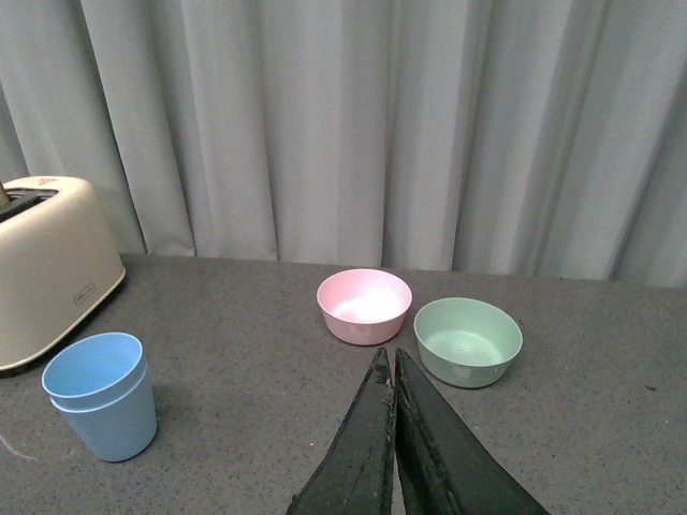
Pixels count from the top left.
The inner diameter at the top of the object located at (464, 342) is 11.2 cm.
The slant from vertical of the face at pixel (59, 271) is 3 degrees.
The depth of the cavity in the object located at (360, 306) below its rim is 4.4 cm.
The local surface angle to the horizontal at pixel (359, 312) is 10 degrees.
